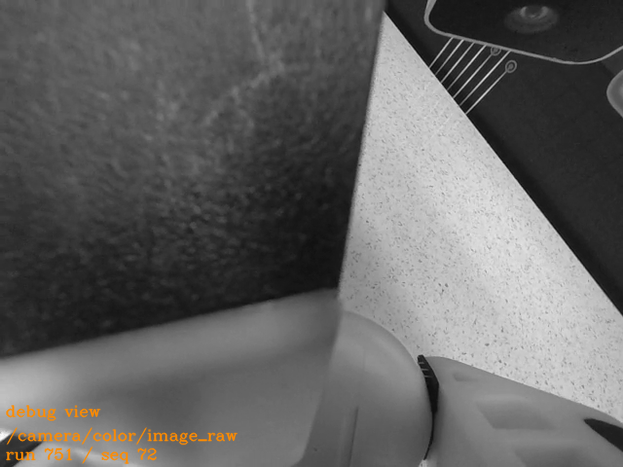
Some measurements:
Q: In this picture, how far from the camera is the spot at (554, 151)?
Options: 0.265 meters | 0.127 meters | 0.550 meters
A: 0.550 meters
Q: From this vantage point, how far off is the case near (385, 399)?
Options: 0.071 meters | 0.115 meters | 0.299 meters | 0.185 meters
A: 0.071 meters
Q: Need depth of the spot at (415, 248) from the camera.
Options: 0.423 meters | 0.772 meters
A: 0.423 meters
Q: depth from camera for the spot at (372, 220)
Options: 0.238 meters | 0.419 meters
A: 0.419 meters
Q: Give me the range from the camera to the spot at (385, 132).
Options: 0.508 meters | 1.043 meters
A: 0.508 meters
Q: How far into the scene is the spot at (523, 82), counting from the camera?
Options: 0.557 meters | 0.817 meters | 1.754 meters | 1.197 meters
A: 0.557 meters
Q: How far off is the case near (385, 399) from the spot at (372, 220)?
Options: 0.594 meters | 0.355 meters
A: 0.355 meters
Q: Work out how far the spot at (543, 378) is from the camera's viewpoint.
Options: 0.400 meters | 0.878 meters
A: 0.400 meters
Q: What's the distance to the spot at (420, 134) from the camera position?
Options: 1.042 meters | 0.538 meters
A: 0.538 meters
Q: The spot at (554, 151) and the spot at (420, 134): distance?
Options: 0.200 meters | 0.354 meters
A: 0.200 meters
